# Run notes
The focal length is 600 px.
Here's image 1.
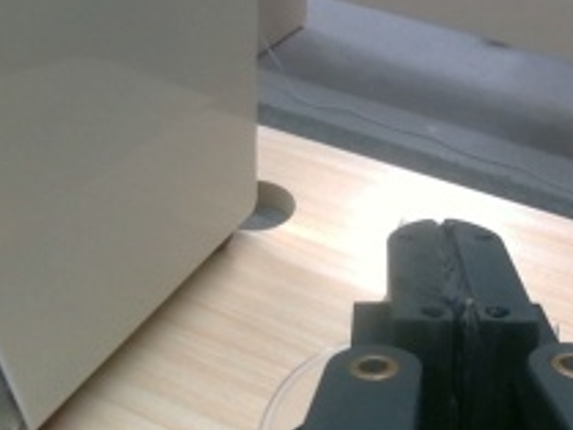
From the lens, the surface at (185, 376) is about 269 millimetres away.
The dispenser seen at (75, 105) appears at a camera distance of 190 millimetres.
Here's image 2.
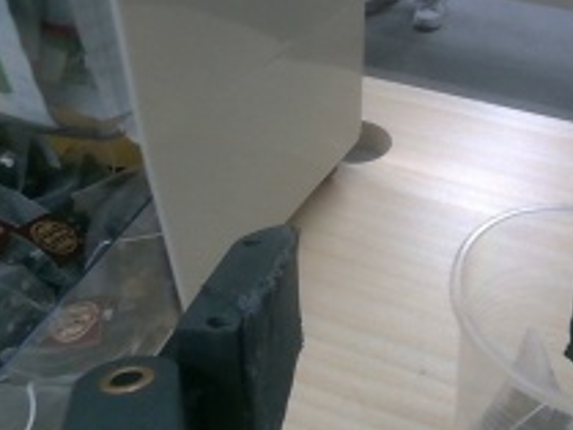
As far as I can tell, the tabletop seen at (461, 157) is 346 millimetres from the camera.
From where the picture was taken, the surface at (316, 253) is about 289 millimetres away.
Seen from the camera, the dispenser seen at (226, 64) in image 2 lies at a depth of 198 millimetres.
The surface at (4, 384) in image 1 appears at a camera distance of 209 millimetres.
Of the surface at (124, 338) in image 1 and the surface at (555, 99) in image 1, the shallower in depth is the surface at (124, 338) in image 1.
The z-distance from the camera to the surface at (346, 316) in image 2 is 258 millimetres.
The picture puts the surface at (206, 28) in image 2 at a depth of 184 millimetres.
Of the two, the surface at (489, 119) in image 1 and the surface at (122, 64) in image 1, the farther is the surface at (489, 119) in image 1.
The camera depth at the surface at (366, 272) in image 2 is 277 millimetres.
